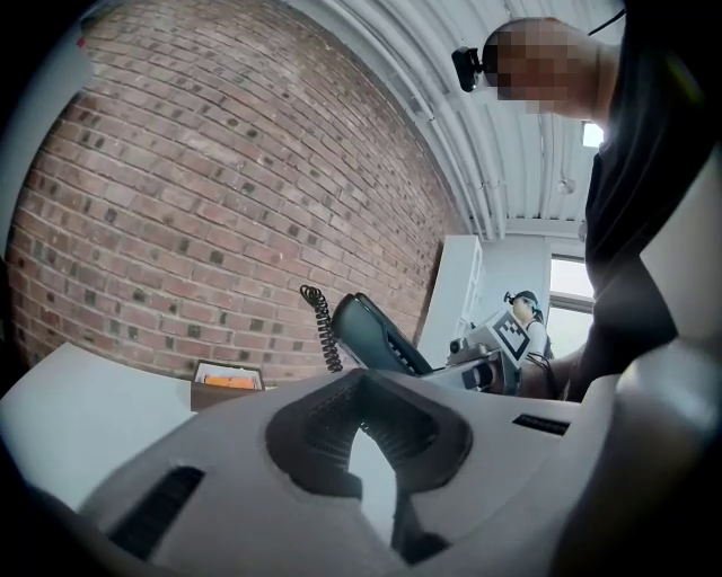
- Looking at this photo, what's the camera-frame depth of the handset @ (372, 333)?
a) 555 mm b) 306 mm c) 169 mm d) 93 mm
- c
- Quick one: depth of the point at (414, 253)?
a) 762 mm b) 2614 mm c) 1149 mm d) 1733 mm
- c
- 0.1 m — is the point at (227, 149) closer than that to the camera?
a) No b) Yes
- a
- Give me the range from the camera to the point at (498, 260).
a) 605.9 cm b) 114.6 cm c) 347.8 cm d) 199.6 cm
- d
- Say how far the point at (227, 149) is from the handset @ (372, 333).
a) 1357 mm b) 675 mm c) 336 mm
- b
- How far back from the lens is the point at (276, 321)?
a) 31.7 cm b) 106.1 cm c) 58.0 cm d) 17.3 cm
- c
